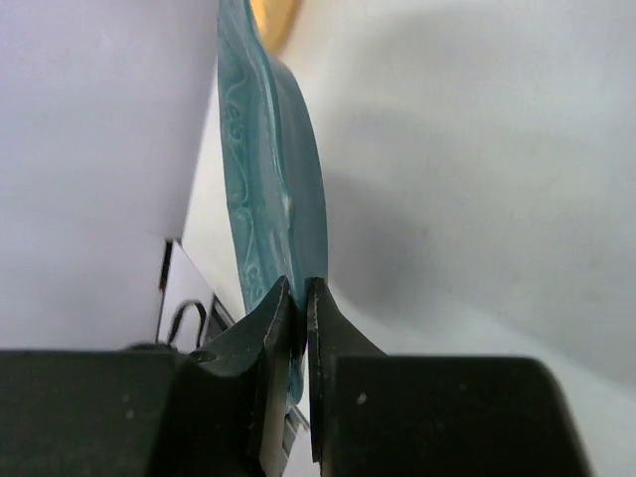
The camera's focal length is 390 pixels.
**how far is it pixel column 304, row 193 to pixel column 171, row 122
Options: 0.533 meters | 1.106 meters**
0.533 meters

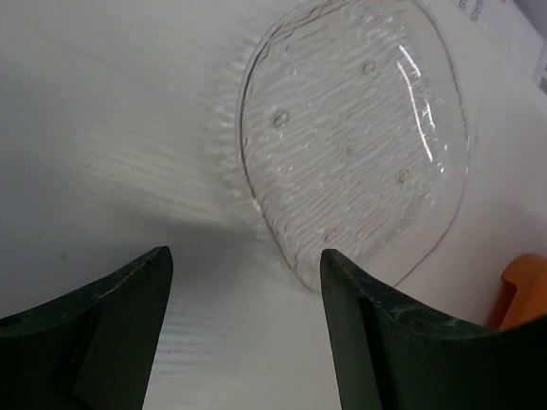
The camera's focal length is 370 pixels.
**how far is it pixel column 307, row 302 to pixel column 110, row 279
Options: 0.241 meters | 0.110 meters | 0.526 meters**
0.110 meters

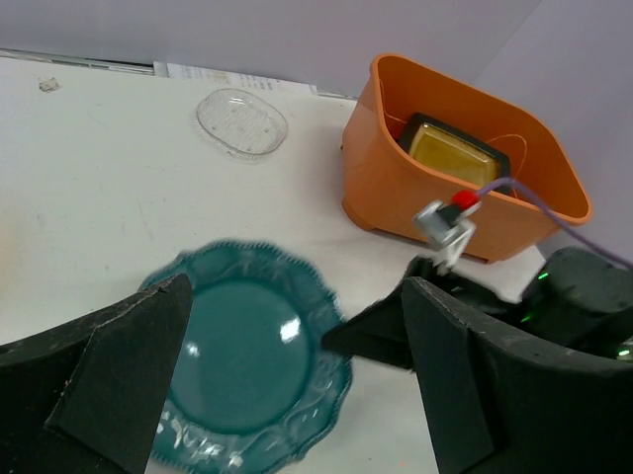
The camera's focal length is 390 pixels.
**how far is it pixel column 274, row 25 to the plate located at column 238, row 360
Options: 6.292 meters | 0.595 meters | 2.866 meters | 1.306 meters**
0.595 meters

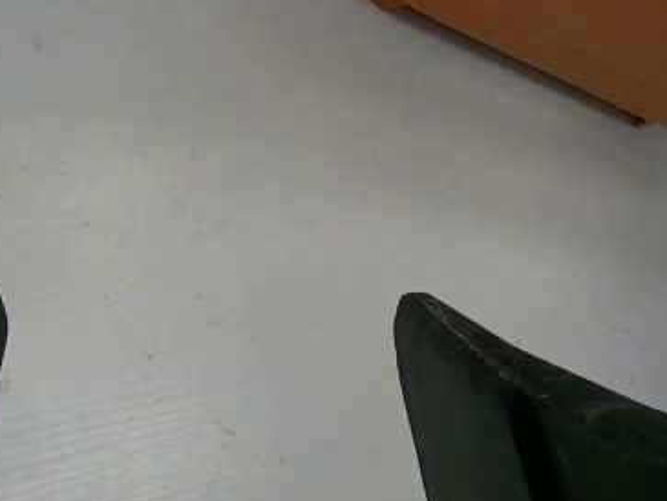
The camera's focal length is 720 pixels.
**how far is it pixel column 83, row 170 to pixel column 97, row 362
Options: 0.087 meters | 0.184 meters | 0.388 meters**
0.087 meters

